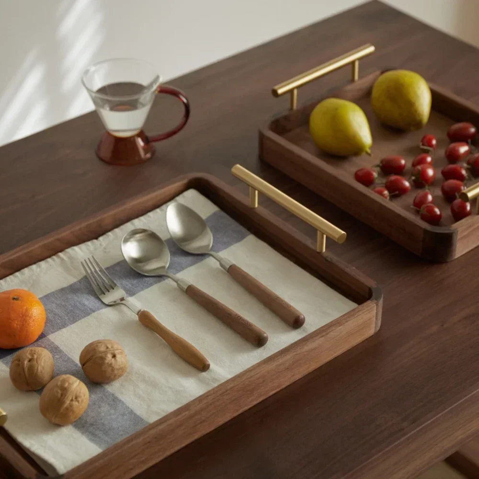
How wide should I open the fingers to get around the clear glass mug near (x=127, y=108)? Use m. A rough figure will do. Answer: 0.10 m
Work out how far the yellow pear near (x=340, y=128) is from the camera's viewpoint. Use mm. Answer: 1287 mm
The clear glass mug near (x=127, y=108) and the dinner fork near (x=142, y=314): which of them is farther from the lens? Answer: The clear glass mug
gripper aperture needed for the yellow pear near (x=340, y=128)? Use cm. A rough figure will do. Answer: 7 cm
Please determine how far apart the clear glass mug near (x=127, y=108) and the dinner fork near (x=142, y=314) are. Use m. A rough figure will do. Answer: 0.29 m
